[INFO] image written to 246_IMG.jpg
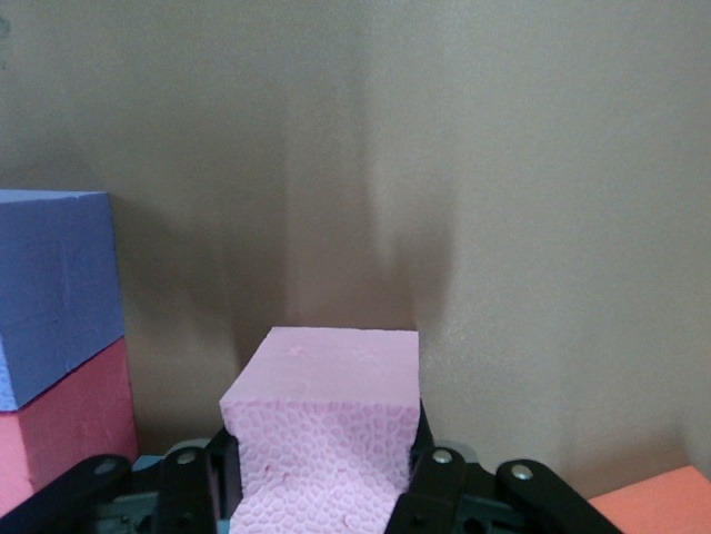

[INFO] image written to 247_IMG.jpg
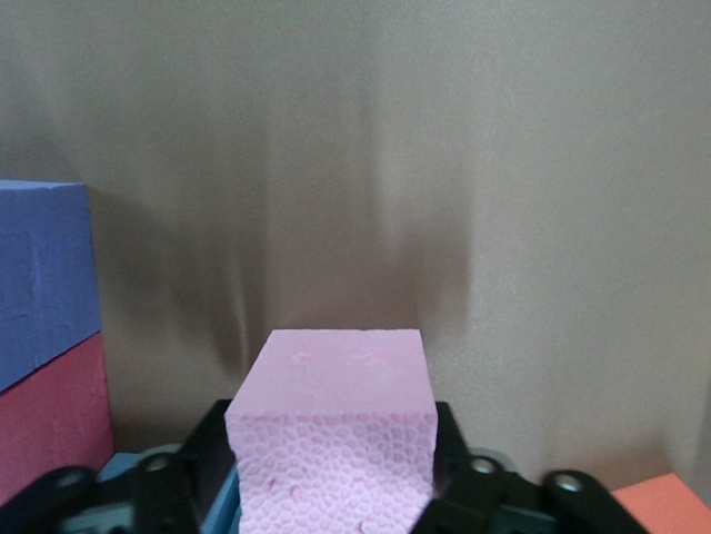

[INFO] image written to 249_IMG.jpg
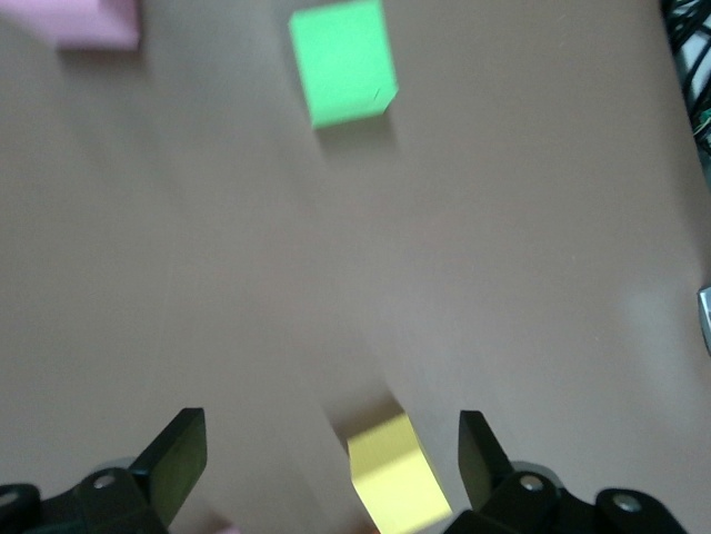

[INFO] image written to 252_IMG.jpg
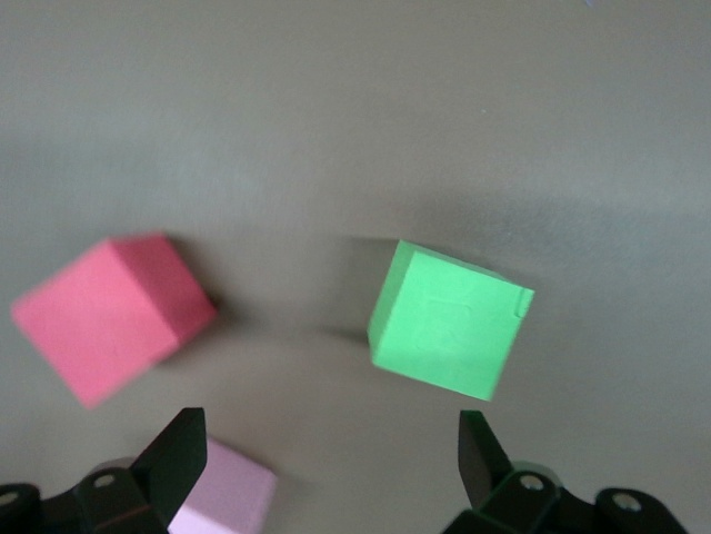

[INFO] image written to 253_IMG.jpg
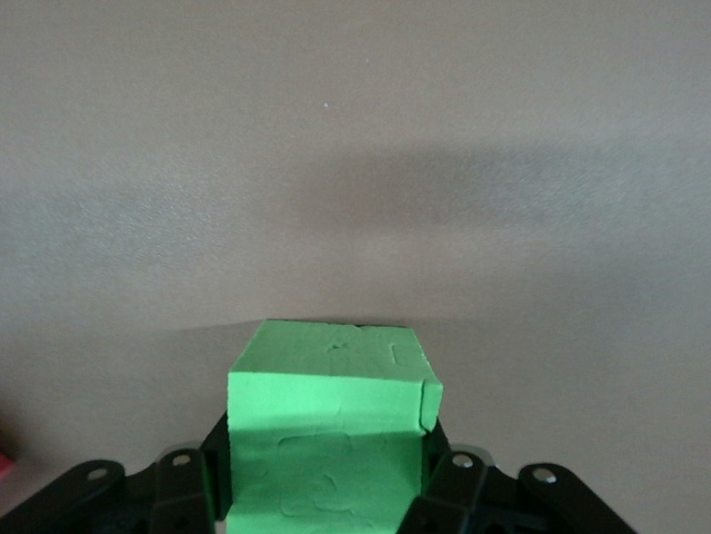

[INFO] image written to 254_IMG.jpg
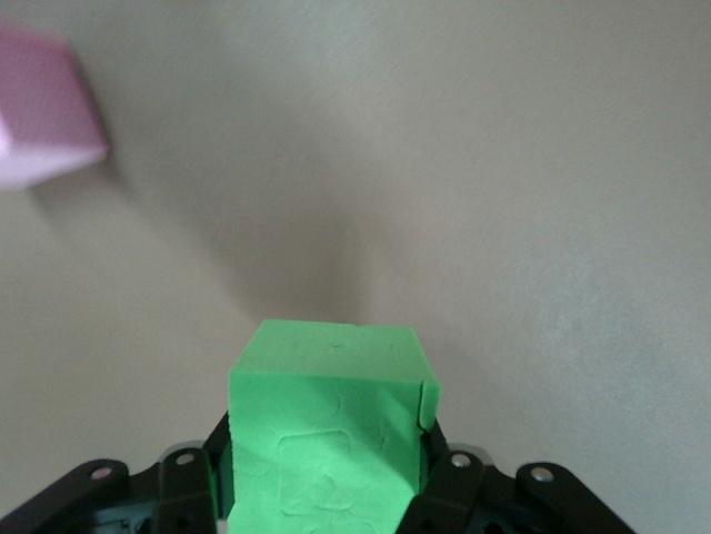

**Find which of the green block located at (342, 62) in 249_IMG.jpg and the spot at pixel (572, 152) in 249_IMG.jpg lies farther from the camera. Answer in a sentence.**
Given the green block located at (342, 62) in 249_IMG.jpg and the spot at pixel (572, 152) in 249_IMG.jpg, the farther one from the lens is the spot at pixel (572, 152) in 249_IMG.jpg.

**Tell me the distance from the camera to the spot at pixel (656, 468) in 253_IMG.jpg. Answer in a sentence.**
The spot at pixel (656, 468) in 253_IMG.jpg sits 200 mm from the camera.

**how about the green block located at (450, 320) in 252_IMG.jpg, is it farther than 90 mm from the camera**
Yes

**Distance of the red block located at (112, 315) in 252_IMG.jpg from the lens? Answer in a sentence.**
The range from the camera to the red block located at (112, 315) in 252_IMG.jpg is 208 mm.

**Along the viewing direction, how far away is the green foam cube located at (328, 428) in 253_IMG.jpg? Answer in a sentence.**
The distance between the lens and the green foam cube located at (328, 428) in 253_IMG.jpg is 126 mm.

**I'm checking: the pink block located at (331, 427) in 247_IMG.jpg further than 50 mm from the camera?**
Yes

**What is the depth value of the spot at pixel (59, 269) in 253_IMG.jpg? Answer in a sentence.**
The depth of the spot at pixel (59, 269) in 253_IMG.jpg is 172 mm.

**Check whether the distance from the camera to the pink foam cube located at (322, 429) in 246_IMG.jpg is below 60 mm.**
No

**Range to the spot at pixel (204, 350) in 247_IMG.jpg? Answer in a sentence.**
From where the picture was taken, the spot at pixel (204, 350) in 247_IMG.jpg is about 178 mm away.

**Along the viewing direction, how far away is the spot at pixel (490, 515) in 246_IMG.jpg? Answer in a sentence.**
The depth at the spot at pixel (490, 515) in 246_IMG.jpg is 103 mm.

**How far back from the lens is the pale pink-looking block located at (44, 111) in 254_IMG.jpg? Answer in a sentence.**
The pale pink-looking block located at (44, 111) in 254_IMG.jpg appears at a camera distance of 205 mm.

